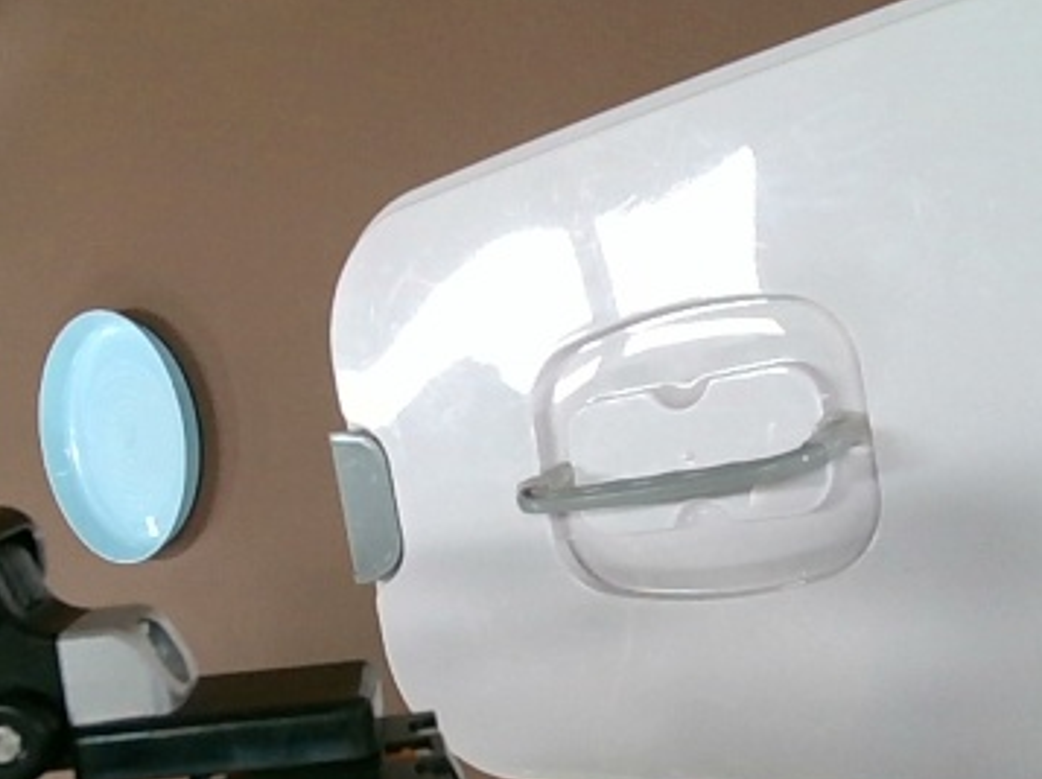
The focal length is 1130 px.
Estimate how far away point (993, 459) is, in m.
0.318
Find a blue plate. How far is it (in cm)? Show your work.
Position in the image: (118, 421)
Opposite edges: (89, 314), (150, 554)
Apparent span = sqrt((150 - 89)^2 + (554 - 314)^2) = 248 px
Actual span: about 18.1 cm
Distance = focal length * actual span / apparent span = 1130 * 18.1 / 248 = 82.5 cm
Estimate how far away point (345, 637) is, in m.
0.721
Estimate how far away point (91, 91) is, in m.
0.804
